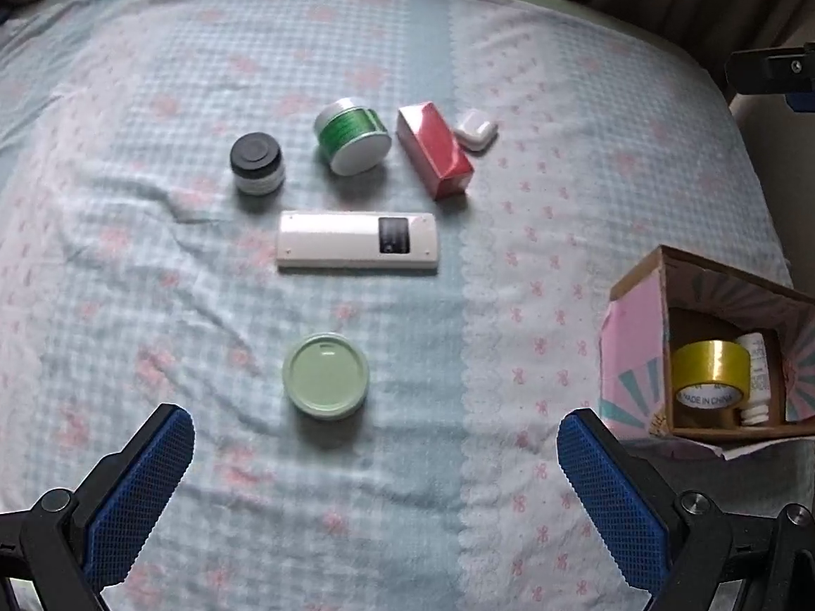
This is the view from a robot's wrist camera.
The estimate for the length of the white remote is 0.16 metres.
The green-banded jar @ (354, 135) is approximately 0.07 metres in width.
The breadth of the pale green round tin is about 0.07 metres.
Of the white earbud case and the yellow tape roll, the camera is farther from the white earbud case.
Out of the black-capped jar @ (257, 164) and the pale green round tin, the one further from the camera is the black-capped jar.
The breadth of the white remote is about 0.06 metres.
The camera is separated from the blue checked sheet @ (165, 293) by 0.39 metres.
